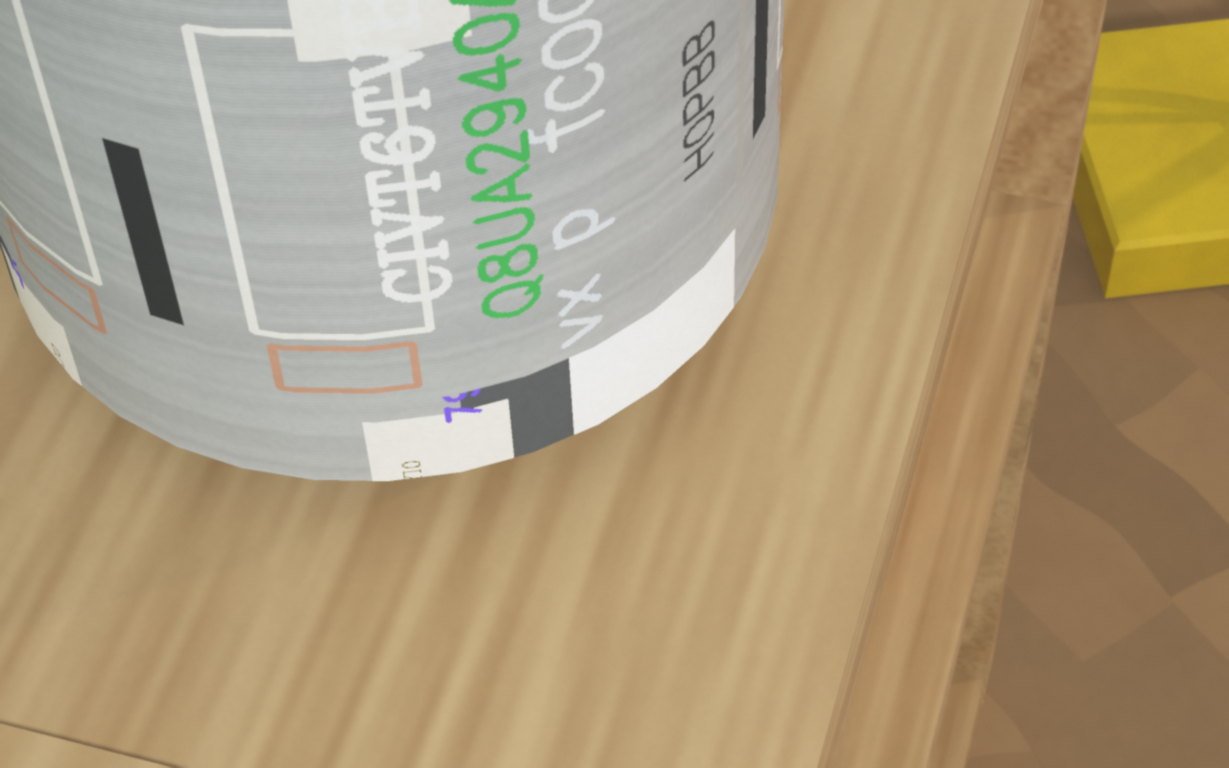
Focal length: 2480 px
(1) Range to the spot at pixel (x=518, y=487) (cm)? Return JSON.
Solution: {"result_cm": 25.7}
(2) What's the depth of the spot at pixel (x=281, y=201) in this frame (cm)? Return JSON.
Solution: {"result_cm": 21.8}
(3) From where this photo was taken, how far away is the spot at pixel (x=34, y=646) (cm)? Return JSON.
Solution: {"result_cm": 24.7}
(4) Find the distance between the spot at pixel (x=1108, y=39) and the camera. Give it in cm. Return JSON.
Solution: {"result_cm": 84.2}
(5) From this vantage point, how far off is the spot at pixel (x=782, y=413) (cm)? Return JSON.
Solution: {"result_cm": 26.2}
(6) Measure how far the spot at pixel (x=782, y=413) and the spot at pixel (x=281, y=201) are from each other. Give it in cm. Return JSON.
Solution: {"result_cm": 6.7}
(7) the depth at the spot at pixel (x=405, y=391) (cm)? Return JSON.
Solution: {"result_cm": 24.0}
